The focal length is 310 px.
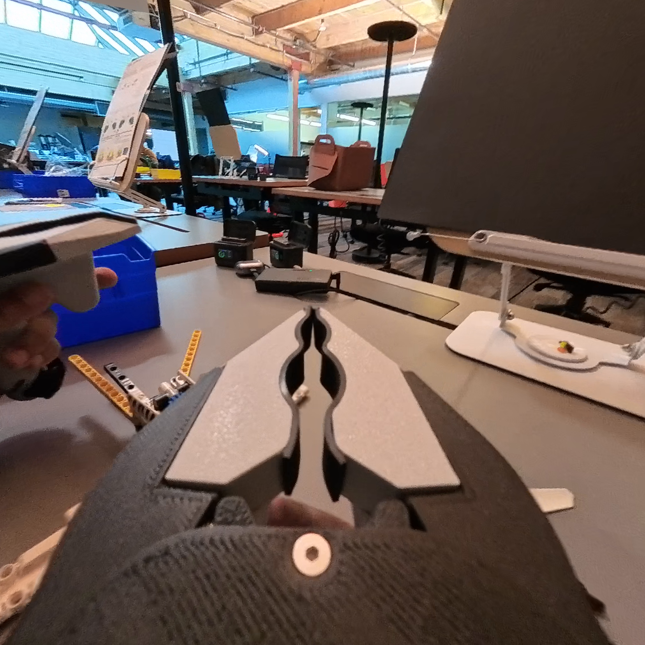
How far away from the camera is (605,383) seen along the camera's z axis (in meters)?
0.34

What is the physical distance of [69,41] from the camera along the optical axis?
473.5cm

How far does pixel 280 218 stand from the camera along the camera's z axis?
292.6 centimetres

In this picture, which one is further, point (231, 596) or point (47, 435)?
point (47, 435)

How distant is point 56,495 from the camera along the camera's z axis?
198 millimetres

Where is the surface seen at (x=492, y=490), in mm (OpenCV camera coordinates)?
(34, 34, 62)

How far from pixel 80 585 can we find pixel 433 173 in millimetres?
427

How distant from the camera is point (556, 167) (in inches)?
12.11

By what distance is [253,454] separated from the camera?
0.07m

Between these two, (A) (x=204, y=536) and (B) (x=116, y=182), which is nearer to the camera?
(A) (x=204, y=536)

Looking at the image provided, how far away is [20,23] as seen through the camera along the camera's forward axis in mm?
4371

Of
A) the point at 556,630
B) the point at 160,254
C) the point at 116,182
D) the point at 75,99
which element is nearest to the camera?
the point at 556,630

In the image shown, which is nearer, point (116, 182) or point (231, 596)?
point (231, 596)

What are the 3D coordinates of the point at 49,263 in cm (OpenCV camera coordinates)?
(-17.3, -3.7, 19.5)

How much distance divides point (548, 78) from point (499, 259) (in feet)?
0.57

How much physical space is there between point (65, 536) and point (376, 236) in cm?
212.5

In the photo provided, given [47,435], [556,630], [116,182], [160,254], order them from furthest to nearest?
1. [116,182]
2. [160,254]
3. [47,435]
4. [556,630]

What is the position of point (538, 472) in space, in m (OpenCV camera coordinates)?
(0.163, 0.115, 0.237)

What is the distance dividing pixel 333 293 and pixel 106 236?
38.9 centimetres

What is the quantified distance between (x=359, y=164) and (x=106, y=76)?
5448 mm

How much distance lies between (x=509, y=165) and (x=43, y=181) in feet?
6.13

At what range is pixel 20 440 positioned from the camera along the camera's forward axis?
9.35 inches

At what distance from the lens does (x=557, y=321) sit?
1.634 ft
